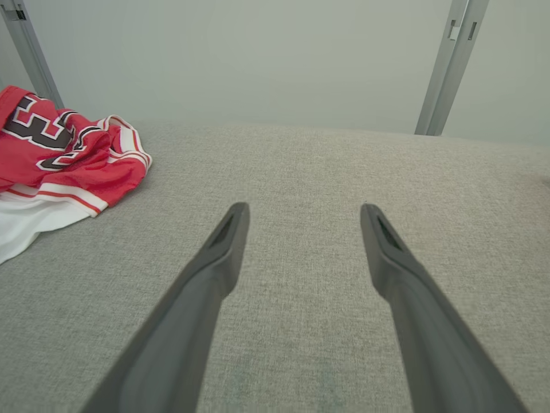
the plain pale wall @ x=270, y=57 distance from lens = 25.1 in
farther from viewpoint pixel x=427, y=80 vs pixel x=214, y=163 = pixel x=427, y=80
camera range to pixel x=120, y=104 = 30.4 in
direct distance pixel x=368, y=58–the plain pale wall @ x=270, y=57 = 8.7 in
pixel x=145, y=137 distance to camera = 15.5 in
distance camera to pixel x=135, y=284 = 8.1 in
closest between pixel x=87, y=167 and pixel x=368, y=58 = pixel x=87, y=167
